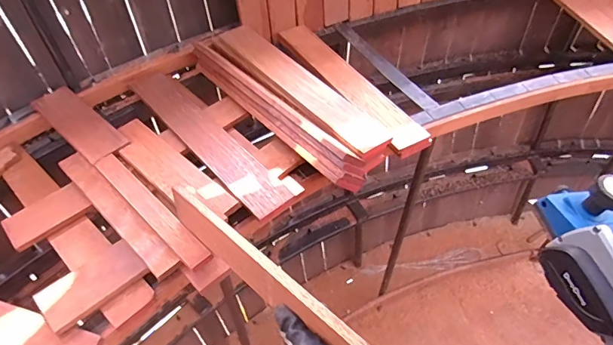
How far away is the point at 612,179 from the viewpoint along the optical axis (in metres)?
0.499

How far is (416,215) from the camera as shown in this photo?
1436 millimetres

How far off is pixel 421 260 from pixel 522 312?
34.0 centimetres

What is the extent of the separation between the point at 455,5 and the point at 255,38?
1.832 ft

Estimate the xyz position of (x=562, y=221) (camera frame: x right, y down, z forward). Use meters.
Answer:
(0.316, 0.061, 0.536)

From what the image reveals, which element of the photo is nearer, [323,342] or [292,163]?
[323,342]

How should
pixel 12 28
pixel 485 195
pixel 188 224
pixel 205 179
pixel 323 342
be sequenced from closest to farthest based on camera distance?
pixel 323 342, pixel 188 224, pixel 205 179, pixel 12 28, pixel 485 195

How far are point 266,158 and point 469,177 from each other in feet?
3.103

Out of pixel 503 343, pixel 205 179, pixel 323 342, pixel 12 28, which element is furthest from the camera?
pixel 503 343

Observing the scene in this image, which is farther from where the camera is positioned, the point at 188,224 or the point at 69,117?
the point at 69,117

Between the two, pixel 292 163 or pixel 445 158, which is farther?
pixel 445 158

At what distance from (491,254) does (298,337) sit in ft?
4.104

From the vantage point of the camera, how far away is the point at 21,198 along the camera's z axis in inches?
26.08

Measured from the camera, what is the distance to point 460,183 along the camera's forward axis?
137.7 cm

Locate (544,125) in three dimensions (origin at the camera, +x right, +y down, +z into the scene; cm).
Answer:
(77.4, -15.2, 140.5)

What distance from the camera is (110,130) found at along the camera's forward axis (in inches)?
26.85

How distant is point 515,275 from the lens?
1441mm

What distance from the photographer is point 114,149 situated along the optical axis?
0.651 metres

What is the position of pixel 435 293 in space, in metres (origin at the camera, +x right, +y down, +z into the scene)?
(0.418, 0.391, 1.399)

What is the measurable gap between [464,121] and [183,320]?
0.835 metres

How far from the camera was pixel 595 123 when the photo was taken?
139.4 cm

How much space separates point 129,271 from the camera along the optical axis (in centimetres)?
55.1

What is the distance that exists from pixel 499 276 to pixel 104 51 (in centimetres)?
133.1
